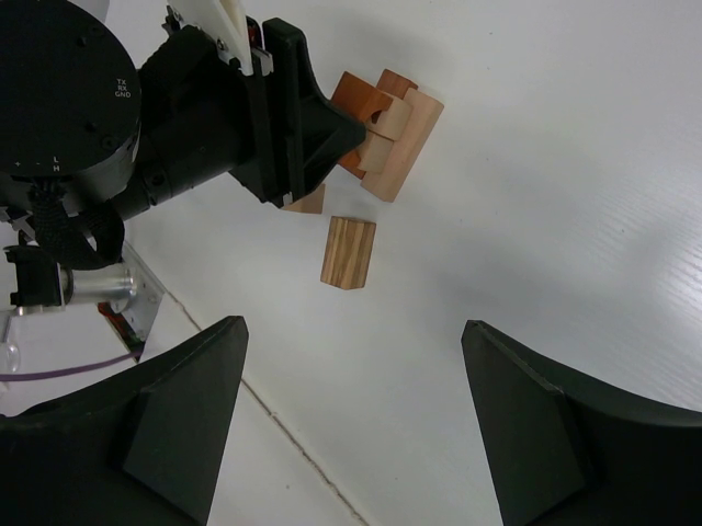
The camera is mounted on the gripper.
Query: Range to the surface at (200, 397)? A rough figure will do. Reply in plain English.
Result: In this image, the depth of the surface at (200, 397) is roughly 0.11 metres.
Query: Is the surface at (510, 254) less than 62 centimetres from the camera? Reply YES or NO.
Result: YES
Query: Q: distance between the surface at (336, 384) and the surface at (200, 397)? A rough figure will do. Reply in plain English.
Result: The actual distance between the surface at (336, 384) and the surface at (200, 397) is close to 0.32 metres.
